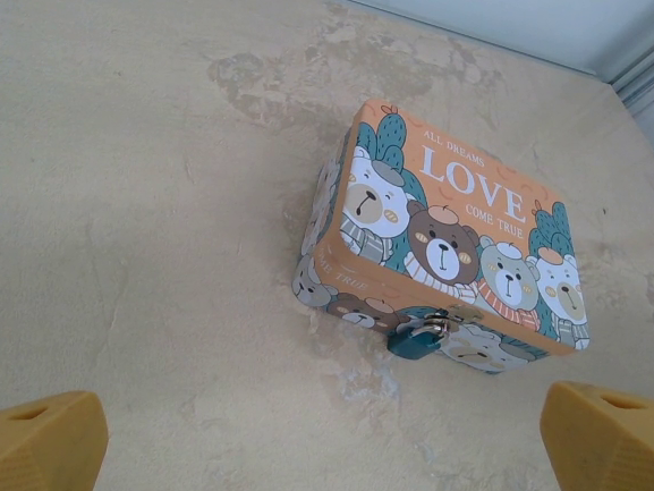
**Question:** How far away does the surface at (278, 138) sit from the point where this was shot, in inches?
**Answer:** Somewhere near 13.5 inches.

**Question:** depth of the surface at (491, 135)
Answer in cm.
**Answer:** It's roughly 48.1 centimeters from the lens.

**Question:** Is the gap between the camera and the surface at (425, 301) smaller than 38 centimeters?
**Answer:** Yes

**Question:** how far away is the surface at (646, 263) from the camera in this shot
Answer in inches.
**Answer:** I'd estimate 19.4 inches.

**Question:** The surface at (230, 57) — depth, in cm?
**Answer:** Estimated at 36.4 centimeters.

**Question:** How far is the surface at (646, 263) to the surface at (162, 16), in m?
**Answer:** Somewhere around 0.547 meters.

